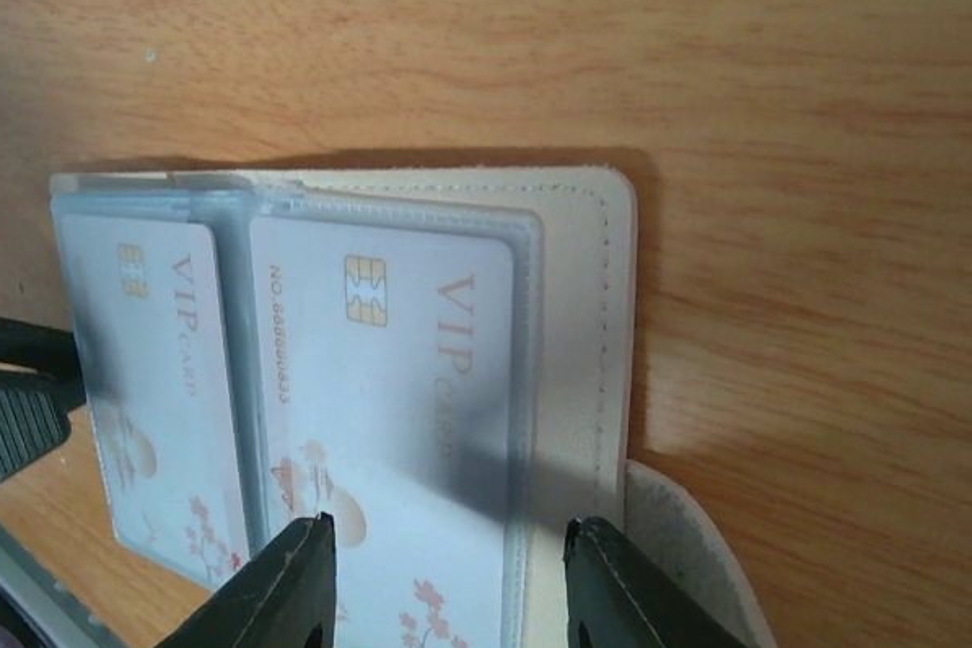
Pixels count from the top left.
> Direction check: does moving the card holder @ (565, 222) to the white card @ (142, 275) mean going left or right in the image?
Left
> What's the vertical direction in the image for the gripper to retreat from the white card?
Down
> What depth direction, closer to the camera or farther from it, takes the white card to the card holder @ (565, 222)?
Closer
